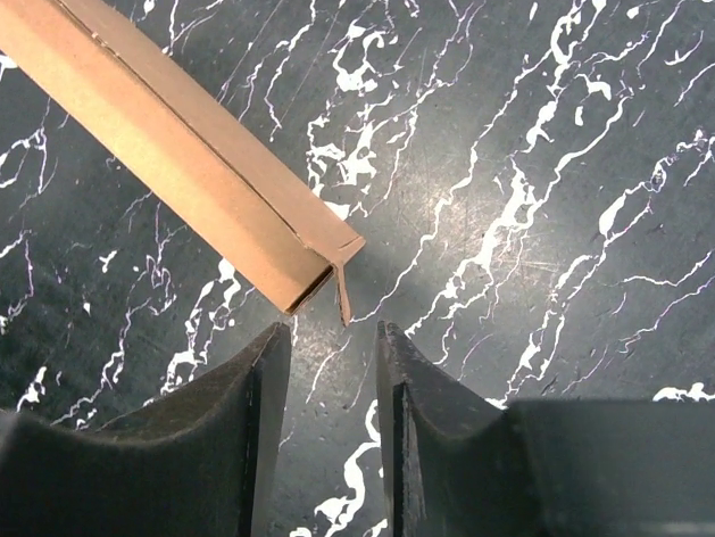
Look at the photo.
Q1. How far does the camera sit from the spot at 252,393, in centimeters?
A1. about 9.9 cm

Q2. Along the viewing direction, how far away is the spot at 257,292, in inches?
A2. about 12.6 in

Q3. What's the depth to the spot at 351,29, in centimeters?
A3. about 30.5 cm

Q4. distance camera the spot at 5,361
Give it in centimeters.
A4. about 33.1 cm

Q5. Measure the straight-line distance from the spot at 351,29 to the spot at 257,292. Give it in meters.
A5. about 0.175 m

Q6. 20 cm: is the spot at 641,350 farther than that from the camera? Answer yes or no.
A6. yes

